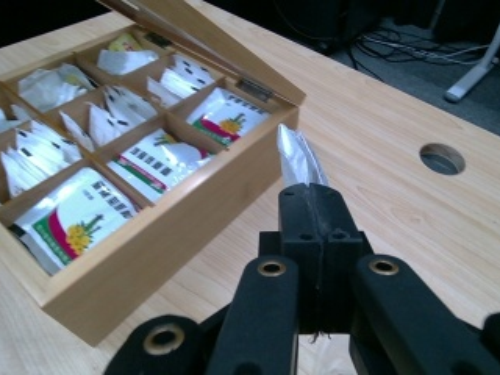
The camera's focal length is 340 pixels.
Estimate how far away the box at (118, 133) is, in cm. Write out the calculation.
Actual span ≈ 18.0 cm
Edge pixels: (2, 240), (227, 34)
Apparent span = √((227 − 2)² + (240 − 34)²) = 305 px
Depth = focal length × actual span / apparent span = 340 × 18.0 / 305 = 20.1 cm
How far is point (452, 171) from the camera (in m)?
0.364
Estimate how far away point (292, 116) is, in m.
0.294
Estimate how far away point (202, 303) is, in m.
0.255
